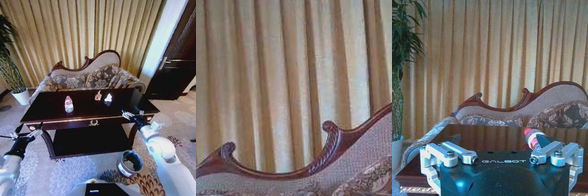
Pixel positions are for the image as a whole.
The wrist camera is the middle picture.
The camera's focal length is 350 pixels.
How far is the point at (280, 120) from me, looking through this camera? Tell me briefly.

Depth: 2.44 metres.

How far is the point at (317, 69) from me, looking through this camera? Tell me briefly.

Depth: 2.43 metres.

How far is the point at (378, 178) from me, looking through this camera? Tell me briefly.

Depth: 1.55 metres.

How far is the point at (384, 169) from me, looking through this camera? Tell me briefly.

Depth: 1.56 metres.

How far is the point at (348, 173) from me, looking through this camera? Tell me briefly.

Depth: 1.76 metres.

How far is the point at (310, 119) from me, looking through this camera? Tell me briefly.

Depth: 2.41 metres.

